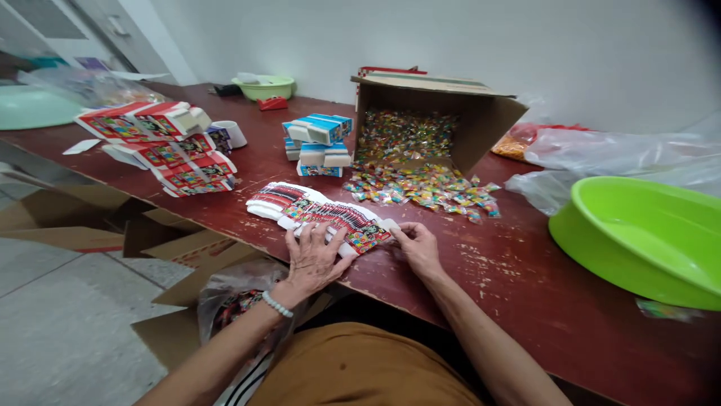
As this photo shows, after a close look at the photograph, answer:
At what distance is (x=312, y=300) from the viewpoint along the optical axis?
718 millimetres

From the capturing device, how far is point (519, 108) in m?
0.396

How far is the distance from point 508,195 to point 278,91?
130.2cm

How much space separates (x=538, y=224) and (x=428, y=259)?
39.7 cm

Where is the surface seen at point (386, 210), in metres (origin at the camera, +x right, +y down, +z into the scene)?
(0.071, 0.032, 0.464)

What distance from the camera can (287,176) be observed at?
549 millimetres

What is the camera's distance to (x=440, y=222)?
445 mm

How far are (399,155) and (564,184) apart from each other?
49.6cm

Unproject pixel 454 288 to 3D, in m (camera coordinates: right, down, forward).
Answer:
(0.141, 0.171, 0.263)

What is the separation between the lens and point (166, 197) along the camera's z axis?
0.475 m

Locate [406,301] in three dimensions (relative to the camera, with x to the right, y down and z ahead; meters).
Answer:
(0.082, 0.229, 0.306)

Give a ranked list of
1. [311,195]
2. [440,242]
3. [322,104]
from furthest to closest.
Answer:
[322,104]
[311,195]
[440,242]

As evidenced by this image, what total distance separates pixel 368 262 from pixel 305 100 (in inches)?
54.12

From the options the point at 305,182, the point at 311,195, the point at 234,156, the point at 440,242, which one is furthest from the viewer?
the point at 234,156

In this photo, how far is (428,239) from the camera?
31.8 cm

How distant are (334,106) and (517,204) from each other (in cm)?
116.5

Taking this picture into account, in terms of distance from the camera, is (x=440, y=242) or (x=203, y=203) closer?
(x=440, y=242)

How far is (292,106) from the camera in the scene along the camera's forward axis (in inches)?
43.65

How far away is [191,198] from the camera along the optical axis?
1.554ft

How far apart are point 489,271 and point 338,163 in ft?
1.555

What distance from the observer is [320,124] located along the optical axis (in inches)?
17.72

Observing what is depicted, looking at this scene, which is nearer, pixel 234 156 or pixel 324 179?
pixel 324 179

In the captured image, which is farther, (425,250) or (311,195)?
(311,195)
